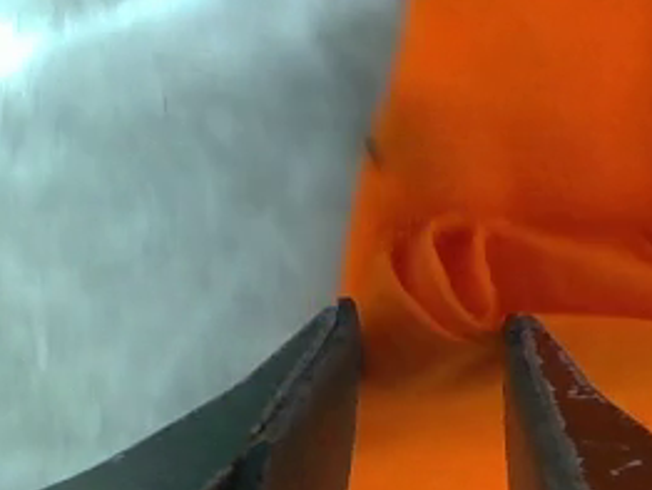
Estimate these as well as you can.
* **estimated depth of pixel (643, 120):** 161 mm
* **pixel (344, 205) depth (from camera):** 166 mm
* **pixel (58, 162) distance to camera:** 156 mm
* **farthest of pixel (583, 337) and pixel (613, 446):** Pixel (583, 337)
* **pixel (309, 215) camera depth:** 166 mm
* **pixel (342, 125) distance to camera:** 159 mm
